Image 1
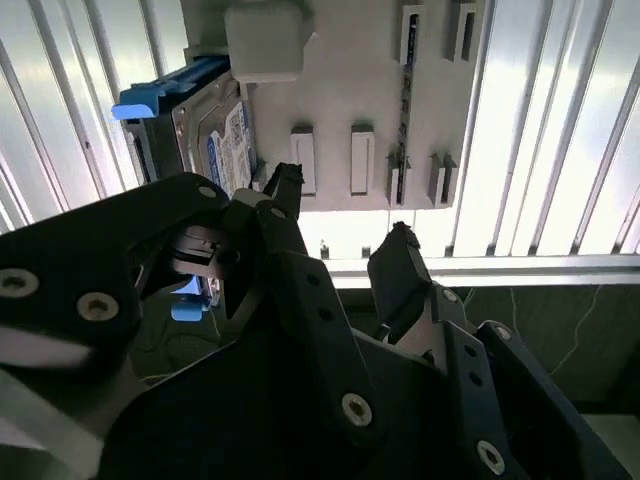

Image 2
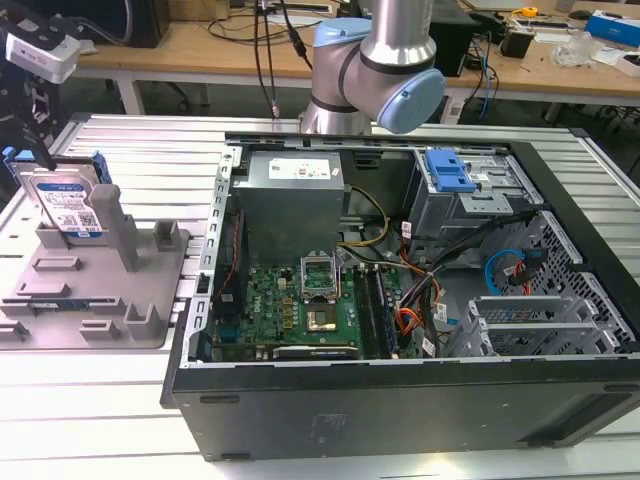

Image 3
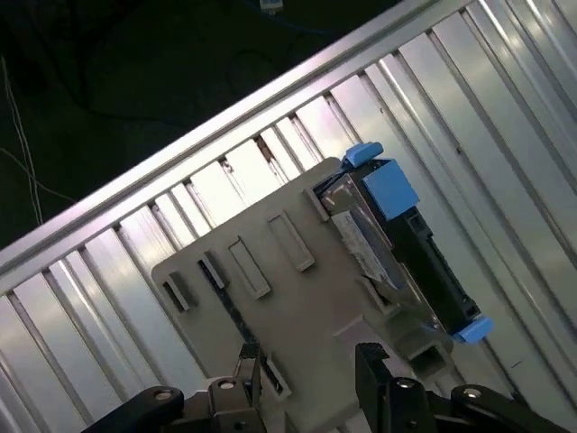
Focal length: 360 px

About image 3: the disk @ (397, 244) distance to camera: 7.4 inches
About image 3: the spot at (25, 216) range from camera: 46.0 inches
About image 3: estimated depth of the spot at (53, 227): 13.4 inches
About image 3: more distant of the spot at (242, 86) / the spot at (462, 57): The spot at (242, 86)
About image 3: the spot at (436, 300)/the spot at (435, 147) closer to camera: The spot at (436, 300)
